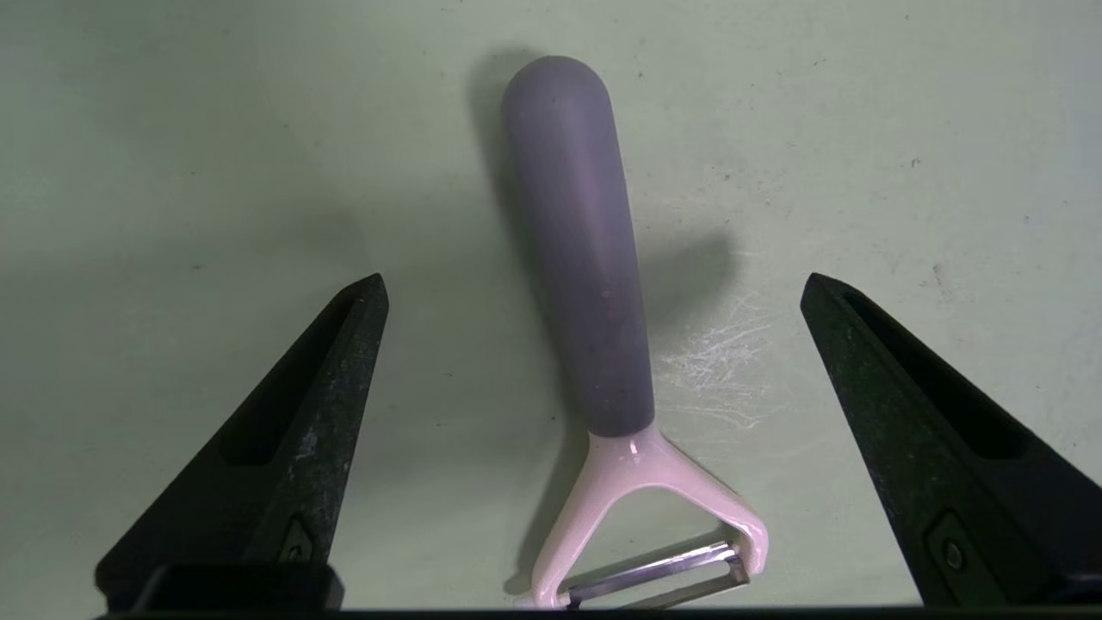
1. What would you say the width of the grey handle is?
0.8 in
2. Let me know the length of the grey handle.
3.4 in
